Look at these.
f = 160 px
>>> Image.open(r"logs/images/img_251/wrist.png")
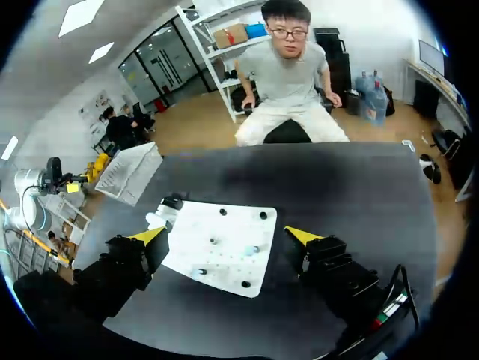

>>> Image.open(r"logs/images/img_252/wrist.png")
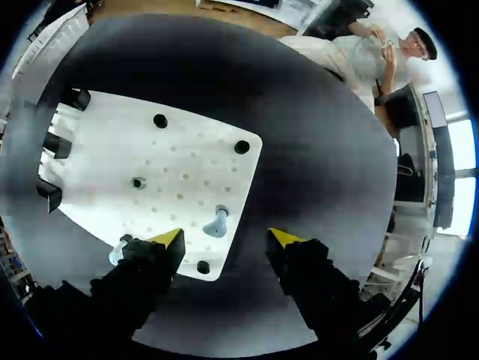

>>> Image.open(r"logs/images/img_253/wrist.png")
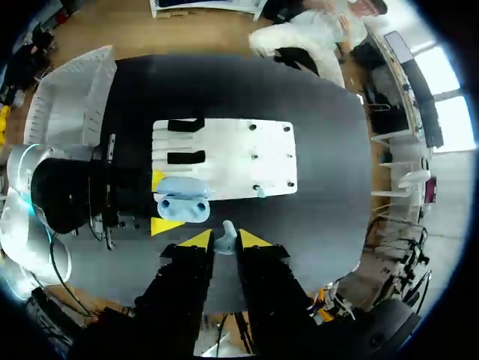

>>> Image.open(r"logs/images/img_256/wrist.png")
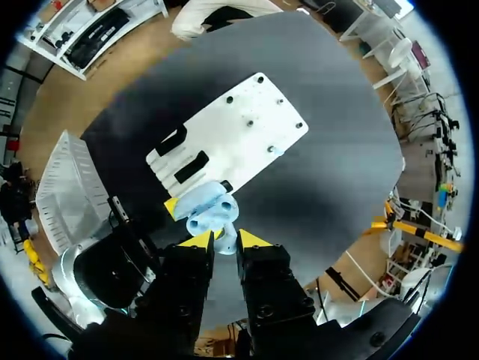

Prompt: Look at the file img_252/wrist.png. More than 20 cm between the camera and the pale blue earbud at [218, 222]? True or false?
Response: False.

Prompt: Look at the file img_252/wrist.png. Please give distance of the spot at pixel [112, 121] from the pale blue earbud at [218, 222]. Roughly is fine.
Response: Straight line: 15 cm.

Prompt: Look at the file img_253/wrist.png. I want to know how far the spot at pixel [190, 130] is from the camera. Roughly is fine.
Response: Depth: 28 cm.

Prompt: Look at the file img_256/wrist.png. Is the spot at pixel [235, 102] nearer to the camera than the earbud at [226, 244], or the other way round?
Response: The earbud at [226, 244], I think.

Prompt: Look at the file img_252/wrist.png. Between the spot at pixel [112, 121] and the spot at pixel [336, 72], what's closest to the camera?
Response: The closer one is the spot at pixel [112, 121].

